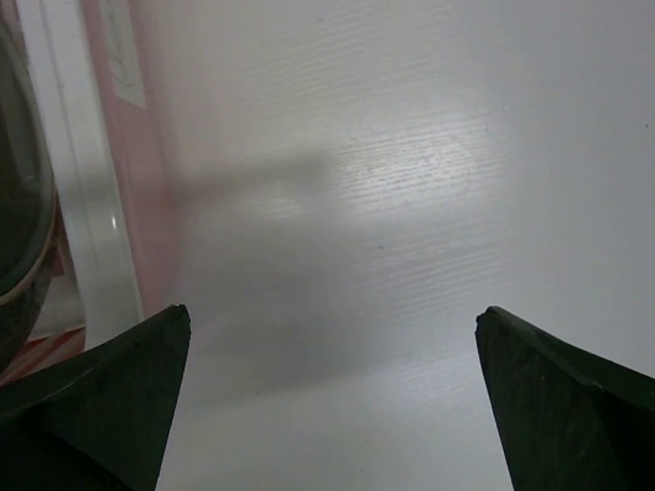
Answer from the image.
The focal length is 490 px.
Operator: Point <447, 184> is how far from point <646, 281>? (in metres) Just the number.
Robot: 0.145
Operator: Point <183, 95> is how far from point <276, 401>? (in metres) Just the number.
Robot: 0.192
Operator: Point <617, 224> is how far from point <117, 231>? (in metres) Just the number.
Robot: 0.288
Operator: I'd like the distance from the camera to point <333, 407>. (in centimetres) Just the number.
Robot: 30.7
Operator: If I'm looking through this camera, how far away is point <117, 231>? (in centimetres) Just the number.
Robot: 14.7
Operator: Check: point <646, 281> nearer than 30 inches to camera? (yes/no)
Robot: Yes.
